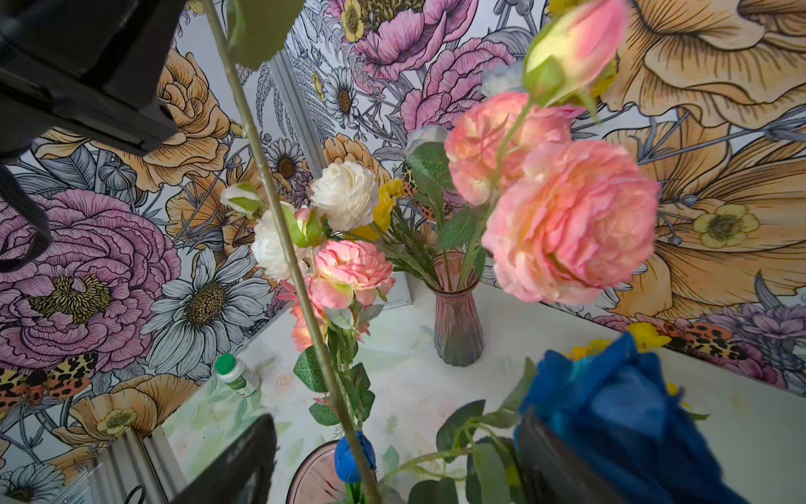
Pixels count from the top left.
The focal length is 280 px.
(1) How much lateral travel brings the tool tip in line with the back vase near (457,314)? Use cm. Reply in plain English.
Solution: Should be 11.0 centimeters right.
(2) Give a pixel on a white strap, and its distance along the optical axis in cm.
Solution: I don't see any white strap in this image.
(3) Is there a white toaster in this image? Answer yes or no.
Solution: No
